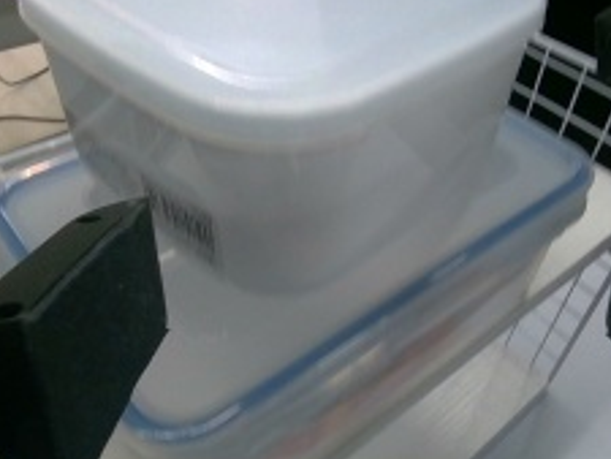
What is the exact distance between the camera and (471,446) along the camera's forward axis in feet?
1.32

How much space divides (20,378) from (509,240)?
0.17m

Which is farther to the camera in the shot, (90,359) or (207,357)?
(207,357)

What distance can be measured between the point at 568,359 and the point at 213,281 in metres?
0.40

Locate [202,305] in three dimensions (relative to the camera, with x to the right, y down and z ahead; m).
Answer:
(-0.030, 0.022, 0.173)

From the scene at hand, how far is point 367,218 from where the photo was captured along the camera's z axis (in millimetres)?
174

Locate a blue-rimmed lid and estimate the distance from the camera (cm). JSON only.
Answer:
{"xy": [343, 332], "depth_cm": 16.7}

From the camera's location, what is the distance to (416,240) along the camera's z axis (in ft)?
0.64

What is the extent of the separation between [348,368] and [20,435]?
11.1 cm

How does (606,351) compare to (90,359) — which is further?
(606,351)

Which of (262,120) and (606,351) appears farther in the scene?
(606,351)

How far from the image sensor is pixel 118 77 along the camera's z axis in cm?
15.6

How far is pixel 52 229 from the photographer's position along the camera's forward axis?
0.19 metres

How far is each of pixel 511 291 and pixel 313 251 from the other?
0.11 metres

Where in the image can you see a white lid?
[291, 74]

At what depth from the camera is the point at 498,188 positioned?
0.21 meters

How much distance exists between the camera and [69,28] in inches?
6.52

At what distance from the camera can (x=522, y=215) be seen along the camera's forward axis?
0.20 m

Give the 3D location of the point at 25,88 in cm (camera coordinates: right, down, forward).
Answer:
(-88.9, -45.0, 196.1)
